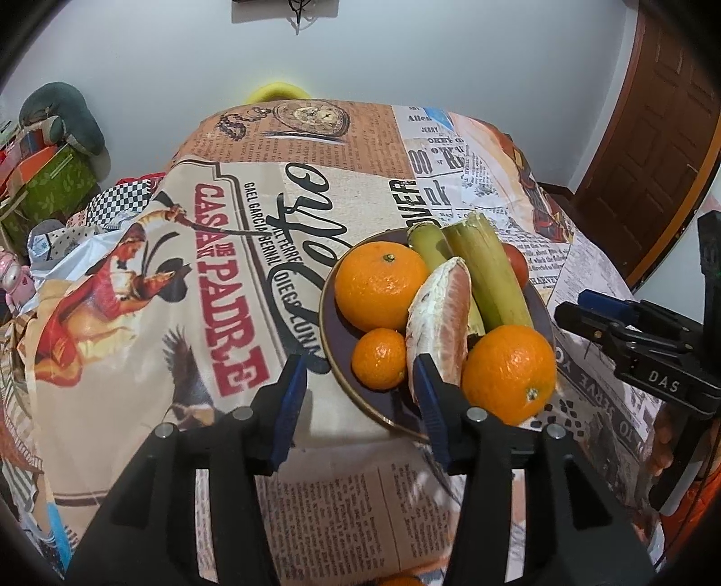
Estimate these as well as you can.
The spot at (487,277) sits 18 cm from the camera.
Of the spot at (413,220) and the spot at (550,460), the lower depth value goes to the spot at (550,460).
The nearer to the camera, of the spot at (147,409) and the spot at (406,196), is the spot at (147,409).
